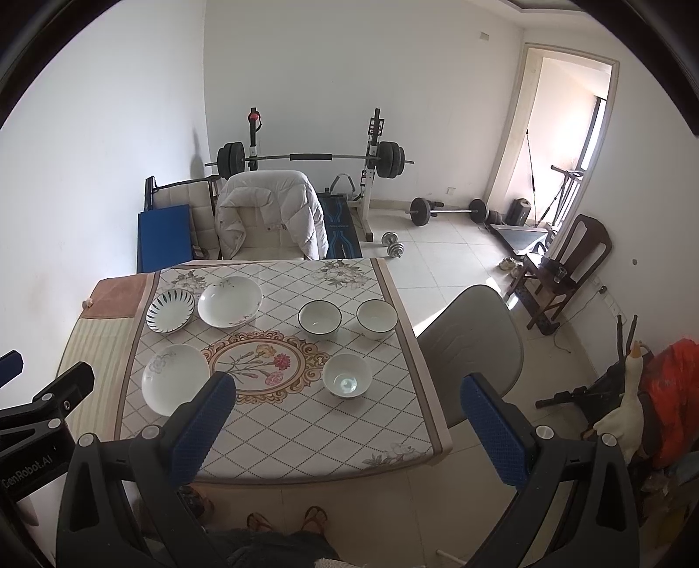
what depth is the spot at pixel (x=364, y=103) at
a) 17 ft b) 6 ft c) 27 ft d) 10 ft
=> b)
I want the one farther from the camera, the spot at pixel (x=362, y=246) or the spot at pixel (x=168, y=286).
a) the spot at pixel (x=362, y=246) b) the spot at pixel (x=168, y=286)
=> a)
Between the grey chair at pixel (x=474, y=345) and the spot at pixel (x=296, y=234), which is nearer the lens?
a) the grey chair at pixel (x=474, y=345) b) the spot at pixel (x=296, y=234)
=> a)
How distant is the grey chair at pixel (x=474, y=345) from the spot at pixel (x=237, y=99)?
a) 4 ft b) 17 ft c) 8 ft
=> c)
